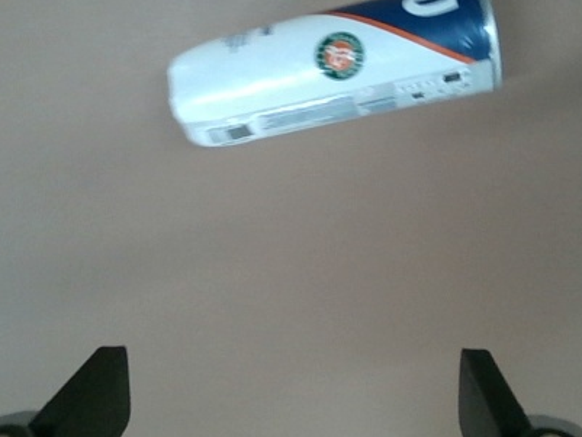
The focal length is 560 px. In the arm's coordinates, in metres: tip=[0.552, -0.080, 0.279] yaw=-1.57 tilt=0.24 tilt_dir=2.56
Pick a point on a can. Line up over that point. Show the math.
Can: pixel (414, 47)
Spot straight below the gripper: (364, 143)
Offset right in the image ≈ 0.035 m
Offset up in the image ≈ 0.079 m
Image right, in the arm's axes = (cos(yaw), sin(yaw)) = (cos(-1.57), sin(-1.57)) = (0.001, -1.000)
Image up, in the arm's axes = (-sin(yaw), cos(yaw)) = (1.000, 0.001)
Move = offset right · image right + offset up · image up = 0.035 · (0.001, -1.000) + 0.079 · (1.000, 0.001) = (0.079, -0.035) m
Target = tip + move = (0.552, -0.080) + (0.079, -0.035) = (0.631, -0.115) m
Length of the move = √(0.079² + (-0.035)²) = 0.086 m
Lined up before moving (within 0.02 m)? 0.086 ≥ 0.02, so no
